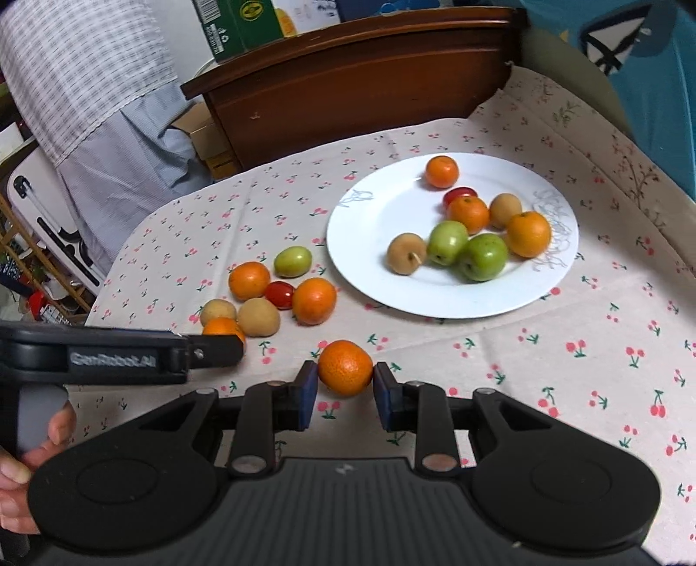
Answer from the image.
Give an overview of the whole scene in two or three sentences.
A black gripper is closed around a small orange citrus fruit above a table covered with a pale cloth printed with cherries. Other fruits in orange, green, red and brown sit in a group on the left and on a round plate towards the back. Behind the table are a curved piece of dark wooden furniture, some boxes and draped fabric, and a person's fingers show at the left edge.
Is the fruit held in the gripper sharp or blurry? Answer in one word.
Sharp
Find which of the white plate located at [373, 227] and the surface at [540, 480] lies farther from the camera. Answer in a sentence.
Seen from the camera, of the white plate located at [373, 227] and the surface at [540, 480] the further one is the white plate located at [373, 227].
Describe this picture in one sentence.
A black gripper holds a small orange fruit over a table with a cherry-patterned cloth, where more fruit lies loose and on a plate.
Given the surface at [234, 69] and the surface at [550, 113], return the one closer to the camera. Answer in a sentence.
Checking the surface at [234, 69] against the surface at [550, 113], the one with less depth is the surface at [550, 113].
